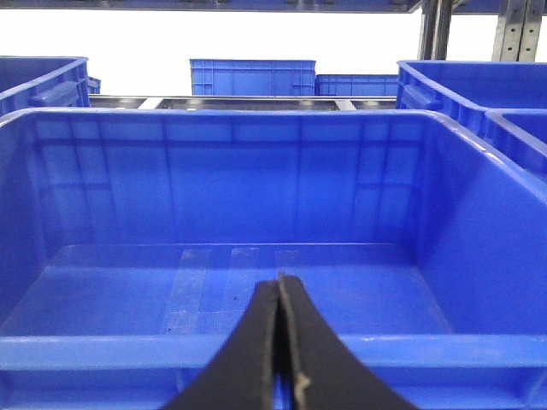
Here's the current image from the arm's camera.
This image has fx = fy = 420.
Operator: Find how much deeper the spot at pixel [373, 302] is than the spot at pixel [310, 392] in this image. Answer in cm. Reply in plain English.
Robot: The extra depth of the spot at pixel [373, 302] over the spot at pixel [310, 392] is 34.5cm.
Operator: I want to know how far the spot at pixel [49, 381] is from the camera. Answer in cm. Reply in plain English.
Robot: Seen from the camera, the spot at pixel [49, 381] lies at a depth of 16.8cm.
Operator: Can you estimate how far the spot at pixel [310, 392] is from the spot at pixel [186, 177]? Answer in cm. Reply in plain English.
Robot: In the real scene, the spot at pixel [186, 177] and the spot at pixel [310, 392] are separated by 40.0cm, point to point.
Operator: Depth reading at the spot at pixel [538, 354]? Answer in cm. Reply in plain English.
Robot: The spot at pixel [538, 354] has a depth from the camera of 15.4cm.
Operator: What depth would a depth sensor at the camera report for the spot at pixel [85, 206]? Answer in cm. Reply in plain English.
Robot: The spot at pixel [85, 206] sits 46.5cm from the camera.
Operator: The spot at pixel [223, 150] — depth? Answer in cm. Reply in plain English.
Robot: Seen from the camera, the spot at pixel [223, 150] lies at a depth of 43.7cm.
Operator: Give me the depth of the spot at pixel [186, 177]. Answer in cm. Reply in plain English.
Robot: The spot at pixel [186, 177] is at a depth of 45.0cm.
